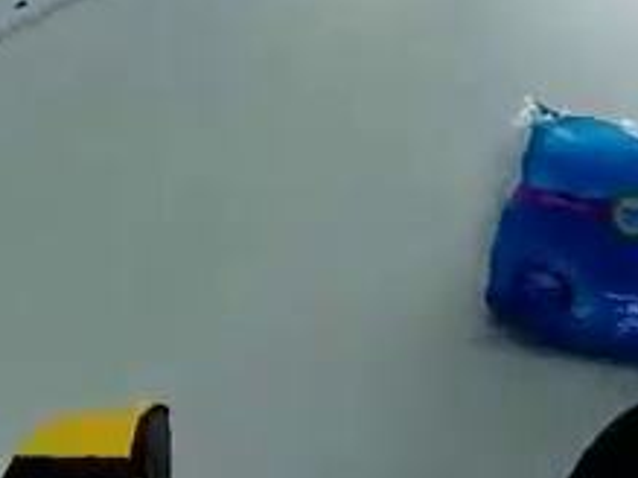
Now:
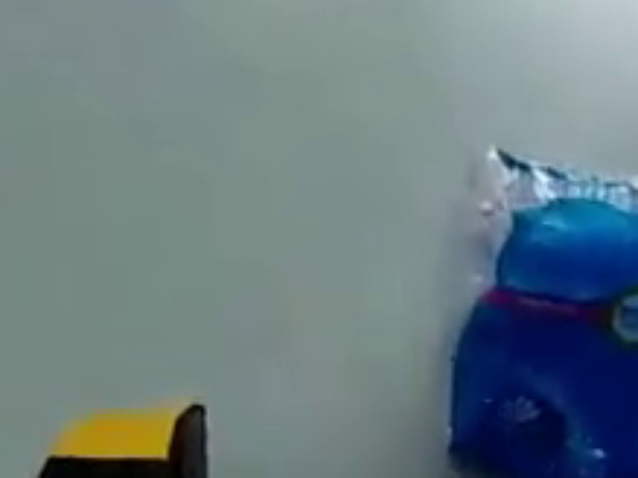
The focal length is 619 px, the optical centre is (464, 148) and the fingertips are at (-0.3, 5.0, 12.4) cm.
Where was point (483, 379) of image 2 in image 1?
[513, 254]
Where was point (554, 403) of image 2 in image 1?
[568, 276]
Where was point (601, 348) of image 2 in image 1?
[605, 237]
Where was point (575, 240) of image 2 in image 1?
[583, 150]
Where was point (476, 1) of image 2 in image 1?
out of view
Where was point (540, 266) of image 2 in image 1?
[556, 170]
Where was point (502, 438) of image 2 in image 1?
[528, 298]
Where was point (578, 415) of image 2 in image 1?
[586, 285]
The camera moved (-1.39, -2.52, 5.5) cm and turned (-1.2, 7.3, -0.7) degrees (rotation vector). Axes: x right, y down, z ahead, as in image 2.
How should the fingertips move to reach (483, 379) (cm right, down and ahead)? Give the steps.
Match in image 1: (513, 254)
Lens distortion: small
Corrected for the turn = (513, 254) rotated by (1.2, -7.3, 0.7) degrees = (433, 241)
Disparity in y = 241 − 379 = -138 px
Pixels from centre = 241 − 148 = 93 px
Depth = (focal length × move down − pixels from centre × move ahead) ÷ disparity = (619 × (-2.52) − 93 × 5.5) ÷ (-138) = (-1559.88 − 511.5) ÷ (-138) = -2071.38 ÷ (-138) = 15.0 cm
Right of the camera ≈ 0.5 cm
Down from the camera ≈ 5.9 cm
Offset = (right, down, depth) − fingertips = (0.5, 5.9, 15.0) − (-0.3, 5.0, 12.4) = (0.8, 0.9, 2.6) cm
If I closed now, would that point be between the fingertips? no
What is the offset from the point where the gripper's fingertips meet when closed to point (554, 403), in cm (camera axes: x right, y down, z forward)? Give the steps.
Match in image 1: (568, 276)
Lens distortion: too large to triangulate
Depth ≈ 14.2 cm
Right of the camera ≈ 2.2 cm
Down from the camera ≈ 6.3 cm
Offset = (right, down, depth) − fingertips = (2.2, 6.3, 14.2) − (-0.3, 5.0, 12.4) = (2.5, 1.3, 1.8) cm
If I closed now, would that point be between the fingertips? no
